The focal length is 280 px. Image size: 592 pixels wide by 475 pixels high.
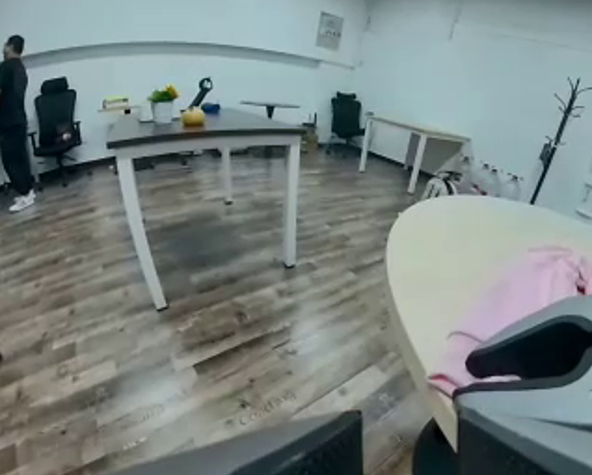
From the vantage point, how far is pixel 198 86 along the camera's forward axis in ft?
12.641

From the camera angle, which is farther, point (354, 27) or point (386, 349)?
point (354, 27)

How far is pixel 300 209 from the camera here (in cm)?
245.5

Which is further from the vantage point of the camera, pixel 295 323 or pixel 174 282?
pixel 174 282

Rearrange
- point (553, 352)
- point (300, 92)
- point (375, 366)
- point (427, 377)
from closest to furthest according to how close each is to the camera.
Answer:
point (553, 352), point (427, 377), point (375, 366), point (300, 92)

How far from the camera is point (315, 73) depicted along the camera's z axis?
4488mm

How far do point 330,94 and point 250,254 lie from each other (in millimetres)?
4010

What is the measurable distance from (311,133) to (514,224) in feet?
15.042

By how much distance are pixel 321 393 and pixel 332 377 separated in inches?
3.42

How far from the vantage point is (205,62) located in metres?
3.753

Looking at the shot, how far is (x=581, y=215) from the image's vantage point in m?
1.851

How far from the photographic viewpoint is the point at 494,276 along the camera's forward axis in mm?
298

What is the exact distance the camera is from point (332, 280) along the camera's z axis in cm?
155.3

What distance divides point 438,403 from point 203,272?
1584 millimetres

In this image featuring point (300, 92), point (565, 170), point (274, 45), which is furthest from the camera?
point (300, 92)

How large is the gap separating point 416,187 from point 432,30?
237.2cm

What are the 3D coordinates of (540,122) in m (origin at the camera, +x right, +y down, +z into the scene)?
(2.498, -1.402, 2.202)

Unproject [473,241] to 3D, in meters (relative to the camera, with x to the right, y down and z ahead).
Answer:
(0.281, 0.000, 0.391)

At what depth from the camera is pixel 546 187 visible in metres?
2.237

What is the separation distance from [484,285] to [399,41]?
4.872 m

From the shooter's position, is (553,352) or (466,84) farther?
(466,84)

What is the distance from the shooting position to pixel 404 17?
3.646m

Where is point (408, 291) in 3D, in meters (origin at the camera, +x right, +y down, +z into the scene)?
(0.113, 0.055, 0.268)
